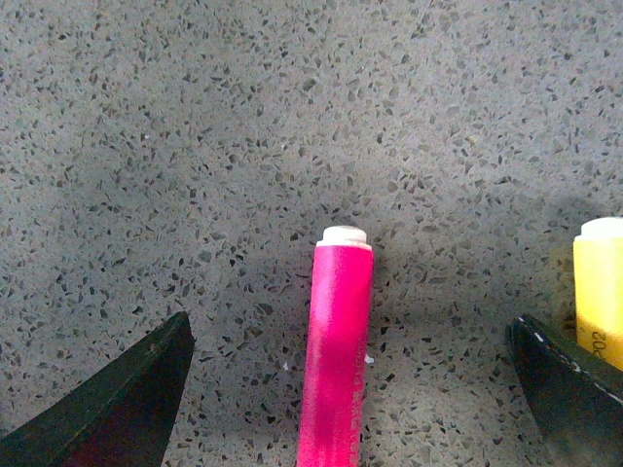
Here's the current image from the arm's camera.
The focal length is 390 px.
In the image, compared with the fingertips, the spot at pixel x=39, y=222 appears higher.
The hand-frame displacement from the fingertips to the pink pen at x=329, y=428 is 0 cm to the left, 1 cm down and 2 cm back.
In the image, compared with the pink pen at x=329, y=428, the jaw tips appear higher.
